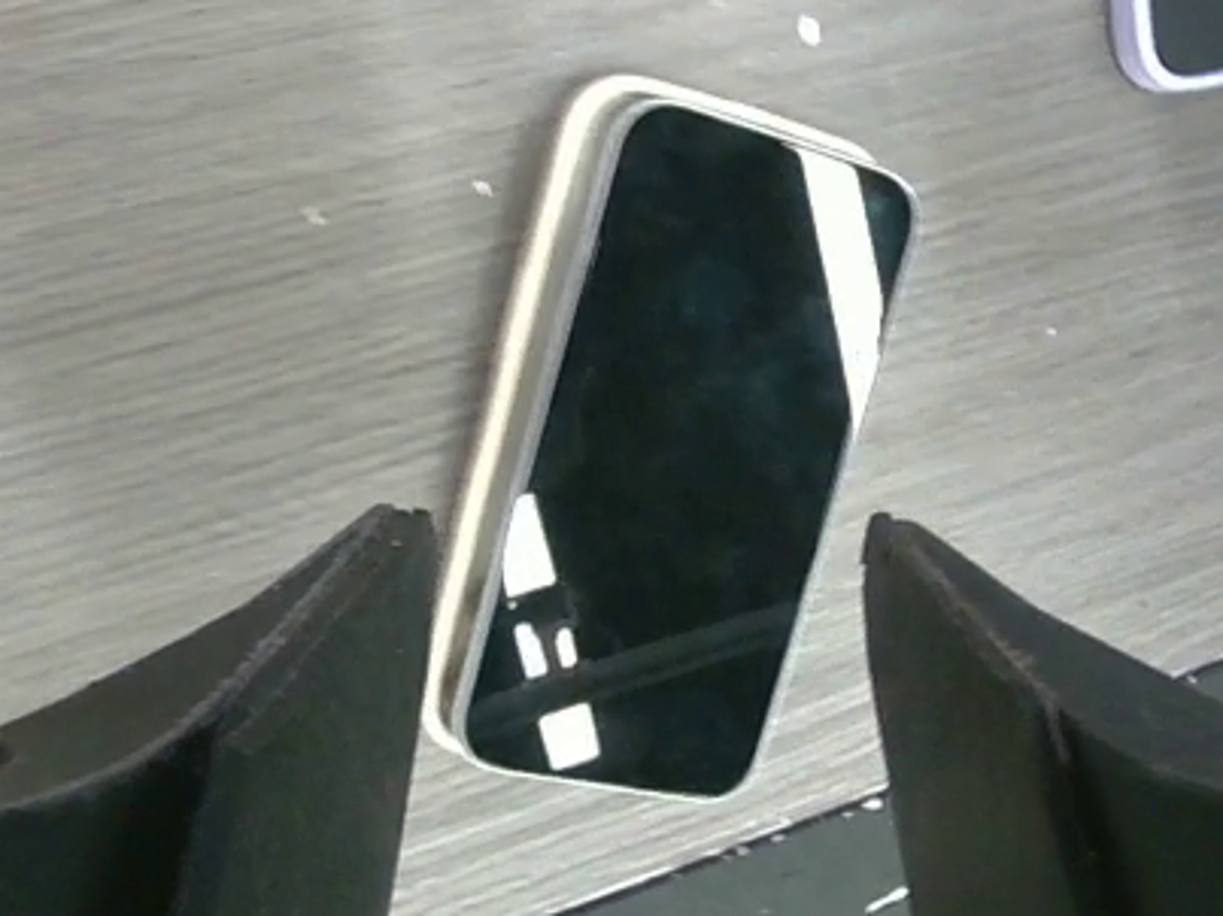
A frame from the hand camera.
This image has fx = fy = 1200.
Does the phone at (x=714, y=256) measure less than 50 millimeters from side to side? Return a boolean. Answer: false
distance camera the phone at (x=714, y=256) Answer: Roughly 25.3 centimeters from the viewpoint.
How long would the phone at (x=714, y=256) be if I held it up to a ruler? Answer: It measures roughly 15.3 centimeters.
